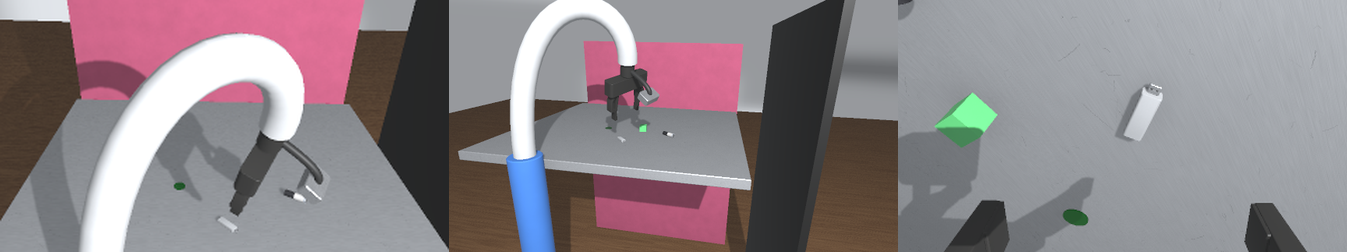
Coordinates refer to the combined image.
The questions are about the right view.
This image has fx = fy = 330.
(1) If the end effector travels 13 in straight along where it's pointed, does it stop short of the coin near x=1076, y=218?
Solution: No.
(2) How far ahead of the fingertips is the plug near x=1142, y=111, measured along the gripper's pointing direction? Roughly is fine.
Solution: 4 in.
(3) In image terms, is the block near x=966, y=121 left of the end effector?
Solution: Yes.
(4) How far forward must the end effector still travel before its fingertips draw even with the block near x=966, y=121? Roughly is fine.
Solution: 4 in.
